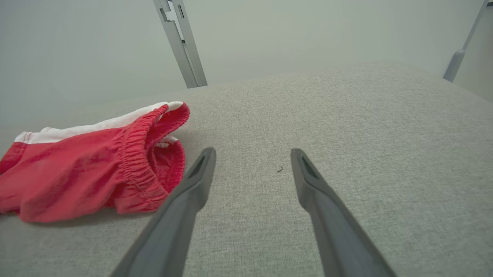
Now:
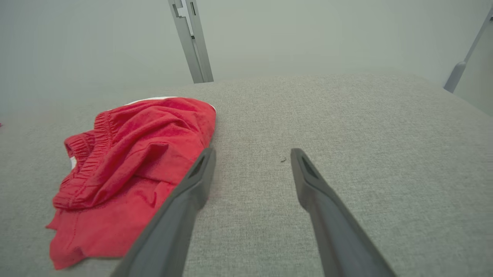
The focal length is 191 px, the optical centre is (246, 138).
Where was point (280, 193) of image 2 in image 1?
[278, 208]
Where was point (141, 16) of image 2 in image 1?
[128, 23]
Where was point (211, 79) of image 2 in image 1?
[204, 83]
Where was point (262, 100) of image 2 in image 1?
[255, 103]
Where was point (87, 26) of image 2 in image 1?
[74, 37]
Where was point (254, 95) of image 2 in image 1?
[247, 98]
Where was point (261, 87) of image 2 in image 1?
[254, 90]
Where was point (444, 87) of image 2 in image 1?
[444, 76]
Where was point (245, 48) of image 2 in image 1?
[237, 49]
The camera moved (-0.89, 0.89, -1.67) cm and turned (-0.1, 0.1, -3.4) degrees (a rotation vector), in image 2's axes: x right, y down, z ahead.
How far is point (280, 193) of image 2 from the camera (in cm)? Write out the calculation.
Match in image 1: (278, 208)
Lens distortion: small
Corrected for the turn = (278, 208) rotated by (0.1, -0.1, 3.4) degrees = (273, 209)
Disparity in y = 209 - 193 = 16 px
Pixels from centre = 209 - 138 = 71 px
Depth = (focal length * move down - pixels from centre * move ahead) / disparity = (191 * 0.89 - 71 * (-1.67)) / 16 = (169.99 - (-118.57)) / 16 = 288.56 / 16 = 18.0 cm
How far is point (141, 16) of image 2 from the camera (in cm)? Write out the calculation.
Match in image 1: (128, 23)
Lens distortion: small
Corrected for the turn = (128, 23) rotated by (0.1, -0.1, 3.4) degrees = (134, 16)
Disparity in x = 134 - 141 = -7 px, too small to triangulate
Depth: about 57.3 cm
